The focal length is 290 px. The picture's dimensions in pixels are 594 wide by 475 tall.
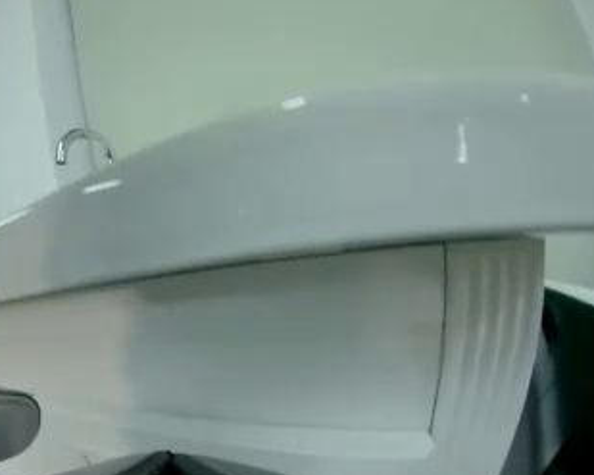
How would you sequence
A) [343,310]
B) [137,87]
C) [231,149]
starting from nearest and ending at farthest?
[231,149] < [343,310] < [137,87]

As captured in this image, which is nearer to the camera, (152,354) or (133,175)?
(133,175)

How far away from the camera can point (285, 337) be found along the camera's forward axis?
0.136 m

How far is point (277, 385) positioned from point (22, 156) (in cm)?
96.1

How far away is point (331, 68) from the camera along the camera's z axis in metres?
0.704

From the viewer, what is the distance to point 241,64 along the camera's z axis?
28.25 inches

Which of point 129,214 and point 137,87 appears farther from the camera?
point 137,87

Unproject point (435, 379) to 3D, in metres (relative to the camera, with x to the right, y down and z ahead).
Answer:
(0.070, 0.062, 0.131)

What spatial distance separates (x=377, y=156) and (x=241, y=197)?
0.139 ft

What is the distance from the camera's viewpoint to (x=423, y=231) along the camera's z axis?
9.4cm

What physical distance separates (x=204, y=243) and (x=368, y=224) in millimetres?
53

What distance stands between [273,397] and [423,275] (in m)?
0.093

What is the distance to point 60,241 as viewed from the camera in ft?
0.331

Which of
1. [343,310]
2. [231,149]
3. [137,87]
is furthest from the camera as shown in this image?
[137,87]

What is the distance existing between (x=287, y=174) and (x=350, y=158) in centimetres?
1.9

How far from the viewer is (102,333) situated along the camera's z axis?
14.3 centimetres

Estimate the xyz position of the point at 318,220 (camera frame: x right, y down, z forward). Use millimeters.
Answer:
(6, -5, 94)

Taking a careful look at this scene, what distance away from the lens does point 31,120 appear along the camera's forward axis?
0.605m

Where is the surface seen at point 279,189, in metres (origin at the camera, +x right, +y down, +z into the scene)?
(-0.005, -0.015, 0.094)

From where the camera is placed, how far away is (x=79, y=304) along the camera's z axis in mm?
142

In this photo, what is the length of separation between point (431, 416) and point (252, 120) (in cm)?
15.2

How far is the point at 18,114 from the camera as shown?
606mm

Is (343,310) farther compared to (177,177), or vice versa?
(343,310)
